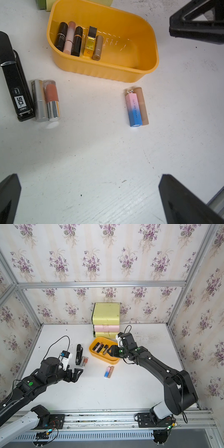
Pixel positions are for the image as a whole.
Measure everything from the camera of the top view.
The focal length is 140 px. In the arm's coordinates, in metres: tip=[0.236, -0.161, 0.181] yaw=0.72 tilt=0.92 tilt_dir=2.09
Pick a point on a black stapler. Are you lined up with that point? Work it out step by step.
Black stapler: pixel (11, 77)
Going straight down, the gripper lands at: (69, 175)
Offset right in the image ≈ -0.112 m
Offset up in the image ≈ 0.142 m
Image right, in the arm's axes = (cos(yaw), sin(yaw)) = (cos(0.72), sin(0.72)) = (0.752, 0.659)
Image up, in the arm's axes = (-sin(yaw), cos(yaw)) = (-0.659, 0.752)
Move = offset right × image right + offset up × image up = -0.112 × (0.752, 0.659) + 0.142 × (-0.659, 0.752) = (-0.178, 0.033) m
Target = tip + move = (0.236, -0.161) + (-0.178, 0.033) = (0.058, -0.128) m
Distance to move = √((-0.178)² + 0.033²) = 0.181 m
Lined up (within 0.02 m)? 0.181 ≥ 0.02, so no
